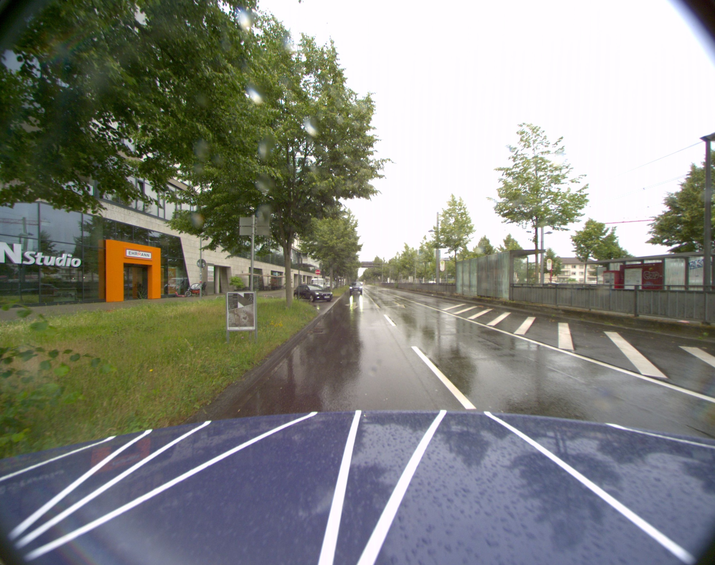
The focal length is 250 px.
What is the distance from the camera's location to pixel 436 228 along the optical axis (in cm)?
2235

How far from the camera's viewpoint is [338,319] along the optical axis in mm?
11799

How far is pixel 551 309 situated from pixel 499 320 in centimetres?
229

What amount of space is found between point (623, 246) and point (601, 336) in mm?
35696

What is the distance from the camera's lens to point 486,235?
61.4 m

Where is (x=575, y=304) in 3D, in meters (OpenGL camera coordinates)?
(7.97, -0.71, -9.23)

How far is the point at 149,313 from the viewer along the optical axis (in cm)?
934

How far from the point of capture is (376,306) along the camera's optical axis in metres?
16.5

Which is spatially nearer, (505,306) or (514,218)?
(514,218)

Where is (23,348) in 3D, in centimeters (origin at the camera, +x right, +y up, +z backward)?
(-256, -48, -192)

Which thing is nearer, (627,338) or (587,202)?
(627,338)

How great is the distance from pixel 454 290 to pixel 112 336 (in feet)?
66.6

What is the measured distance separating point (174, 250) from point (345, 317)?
41.1 meters

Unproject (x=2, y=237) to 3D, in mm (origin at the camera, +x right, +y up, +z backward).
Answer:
(-16324, 2166, -11490)

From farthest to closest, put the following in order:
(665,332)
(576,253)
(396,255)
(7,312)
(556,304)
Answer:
(396,255) > (576,253) > (7,312) > (556,304) > (665,332)

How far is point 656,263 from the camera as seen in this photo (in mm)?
16951

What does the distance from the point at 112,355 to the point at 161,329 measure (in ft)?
8.00

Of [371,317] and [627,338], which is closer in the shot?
[627,338]

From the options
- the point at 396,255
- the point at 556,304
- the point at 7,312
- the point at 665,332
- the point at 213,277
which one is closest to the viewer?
the point at 665,332

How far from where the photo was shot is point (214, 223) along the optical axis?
11466 millimetres

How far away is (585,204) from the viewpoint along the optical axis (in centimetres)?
1062

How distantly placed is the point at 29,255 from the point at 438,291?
27.2 m

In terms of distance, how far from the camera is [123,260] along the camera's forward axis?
55.6 ft
